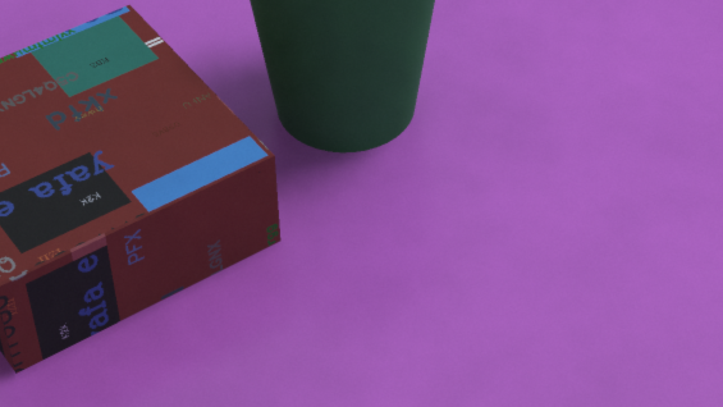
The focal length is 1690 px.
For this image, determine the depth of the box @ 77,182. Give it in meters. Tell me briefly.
About 0.60 metres from the camera.
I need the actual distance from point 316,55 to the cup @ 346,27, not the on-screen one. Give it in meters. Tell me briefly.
I'd say 0.02 metres.
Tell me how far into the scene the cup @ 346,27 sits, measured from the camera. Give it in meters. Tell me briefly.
0.61 metres from the camera.
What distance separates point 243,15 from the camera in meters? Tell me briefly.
The camera is 0.73 metres from point 243,15.
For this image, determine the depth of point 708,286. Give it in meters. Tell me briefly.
Point 708,286 sits about 0.62 metres away.
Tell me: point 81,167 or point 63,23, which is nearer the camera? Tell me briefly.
Point 81,167 is nearer the lens.
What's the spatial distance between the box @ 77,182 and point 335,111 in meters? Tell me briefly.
It comes to 0.11 metres.
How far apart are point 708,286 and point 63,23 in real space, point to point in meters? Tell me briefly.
approx 0.30 metres
